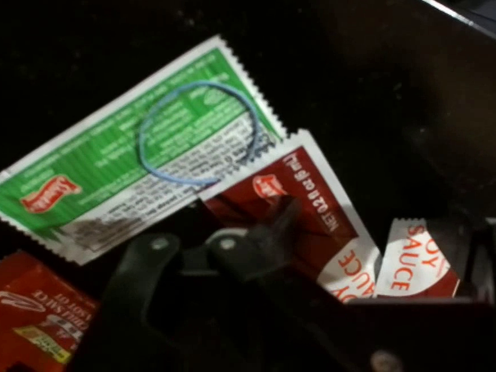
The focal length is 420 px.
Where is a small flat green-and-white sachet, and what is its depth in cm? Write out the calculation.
Pixel: (114, 162)
Endpoints: (24, 233), (254, 85)
Size in the image = √((254 − 24)² + (233 − 85)²) = 274 px
Actual size ≈ 9.5 cm
Depth = focal length × actual size ÷ size in the image = 420 × 9.5 ÷ 274 = 14.6 cm
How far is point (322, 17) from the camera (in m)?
0.12
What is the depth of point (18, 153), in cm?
12.9
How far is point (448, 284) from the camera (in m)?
0.19
